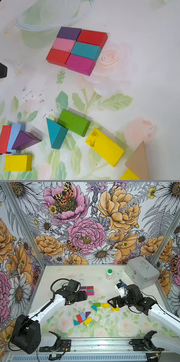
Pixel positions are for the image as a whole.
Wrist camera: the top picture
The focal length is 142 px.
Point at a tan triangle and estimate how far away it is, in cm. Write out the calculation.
Pixel: (139, 165)
Endpoints: (126, 166), (147, 162)
Size in the image = √((147 − 126)² + (166 − 162)²) = 21 px
True size ≈ 2.8 cm
Depth = focal length × true size / size in the image = 142 × 2.8 / 21 = 18.9 cm
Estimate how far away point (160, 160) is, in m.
0.207
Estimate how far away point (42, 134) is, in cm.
30.5
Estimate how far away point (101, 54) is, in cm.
29.9
